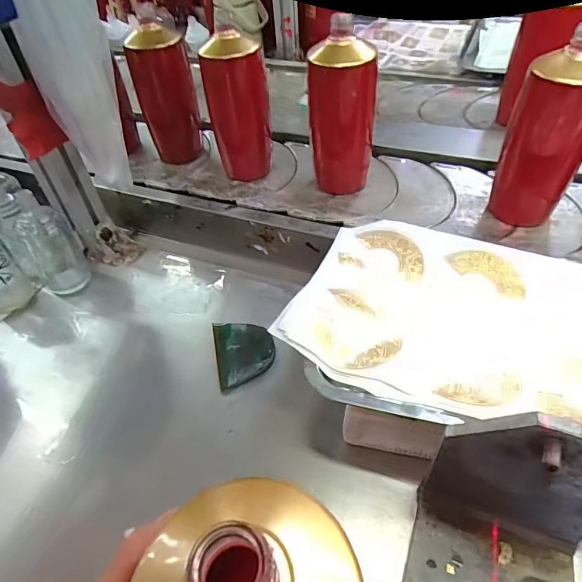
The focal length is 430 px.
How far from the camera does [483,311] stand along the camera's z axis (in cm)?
39.0

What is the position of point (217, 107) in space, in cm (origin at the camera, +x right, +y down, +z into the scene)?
(-9.6, -24.1, 55.9)

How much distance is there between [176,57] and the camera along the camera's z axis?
0.574 metres

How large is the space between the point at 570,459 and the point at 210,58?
533 mm

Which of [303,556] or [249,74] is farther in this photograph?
[249,74]

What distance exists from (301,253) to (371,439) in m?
0.257

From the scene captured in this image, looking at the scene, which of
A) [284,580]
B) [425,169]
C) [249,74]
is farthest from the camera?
[425,169]

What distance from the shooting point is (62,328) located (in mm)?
547

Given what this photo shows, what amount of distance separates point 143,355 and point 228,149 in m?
0.338

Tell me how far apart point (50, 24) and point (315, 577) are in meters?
0.398

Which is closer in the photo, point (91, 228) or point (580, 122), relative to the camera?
point (580, 122)

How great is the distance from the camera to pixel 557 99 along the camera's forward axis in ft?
1.376

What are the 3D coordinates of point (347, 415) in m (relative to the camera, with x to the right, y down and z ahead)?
(0.045, 0.097, 0.333)

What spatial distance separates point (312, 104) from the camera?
0.512 meters

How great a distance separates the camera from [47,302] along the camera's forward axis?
51.3 cm

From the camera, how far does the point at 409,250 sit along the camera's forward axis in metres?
0.439

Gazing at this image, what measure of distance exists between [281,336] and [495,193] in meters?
0.343

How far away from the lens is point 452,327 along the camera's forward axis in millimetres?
377

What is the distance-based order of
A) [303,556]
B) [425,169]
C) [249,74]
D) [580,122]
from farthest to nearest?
[425,169]
[249,74]
[580,122]
[303,556]

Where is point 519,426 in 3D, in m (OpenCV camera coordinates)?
(0.126, 0.075, 0.235)

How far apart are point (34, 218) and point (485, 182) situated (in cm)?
55.5

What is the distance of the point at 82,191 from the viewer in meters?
0.504

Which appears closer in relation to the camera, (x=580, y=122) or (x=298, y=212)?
(x=580, y=122)
